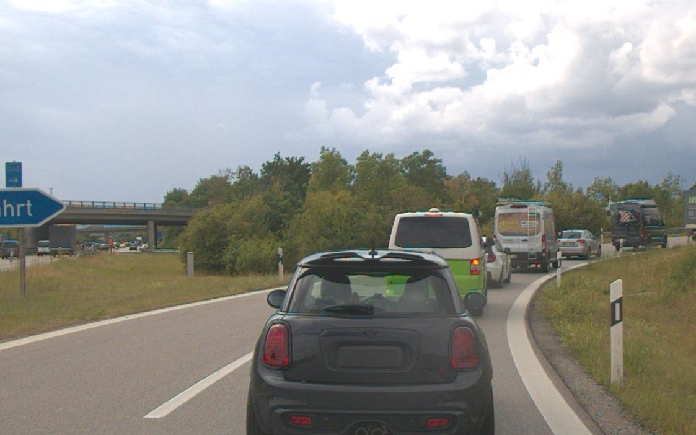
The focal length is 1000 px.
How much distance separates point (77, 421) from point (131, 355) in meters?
4.37

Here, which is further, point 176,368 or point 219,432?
point 176,368

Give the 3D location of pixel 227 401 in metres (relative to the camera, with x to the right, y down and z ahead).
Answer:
(-1.13, 1.64, 9.33)

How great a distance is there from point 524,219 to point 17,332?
81.1ft

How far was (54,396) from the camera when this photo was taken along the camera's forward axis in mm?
9737

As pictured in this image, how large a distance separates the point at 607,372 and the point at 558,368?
3.30 feet

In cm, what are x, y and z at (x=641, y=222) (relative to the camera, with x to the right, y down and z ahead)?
(1730, 26, 5861)

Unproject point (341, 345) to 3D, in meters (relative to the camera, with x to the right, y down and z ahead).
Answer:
(-0.04, 0.81, 6.65)

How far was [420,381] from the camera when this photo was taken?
6.54 meters

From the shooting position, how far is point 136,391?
999 cm

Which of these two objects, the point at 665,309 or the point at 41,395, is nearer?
the point at 41,395

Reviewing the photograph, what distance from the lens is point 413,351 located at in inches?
259

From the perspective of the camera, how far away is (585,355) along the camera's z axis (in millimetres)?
12793

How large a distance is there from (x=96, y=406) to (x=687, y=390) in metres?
5.73

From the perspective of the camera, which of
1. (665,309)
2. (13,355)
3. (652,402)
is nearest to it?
(652,402)

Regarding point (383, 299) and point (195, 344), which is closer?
point (383, 299)

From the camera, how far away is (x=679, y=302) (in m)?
22.2

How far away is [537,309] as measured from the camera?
21.2m

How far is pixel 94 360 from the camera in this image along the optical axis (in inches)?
484

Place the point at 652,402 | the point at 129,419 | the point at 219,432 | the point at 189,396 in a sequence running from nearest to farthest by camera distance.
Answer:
the point at 219,432, the point at 129,419, the point at 652,402, the point at 189,396

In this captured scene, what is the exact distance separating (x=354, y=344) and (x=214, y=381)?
4404 mm

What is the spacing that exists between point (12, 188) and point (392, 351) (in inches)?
865

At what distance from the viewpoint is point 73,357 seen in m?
12.6
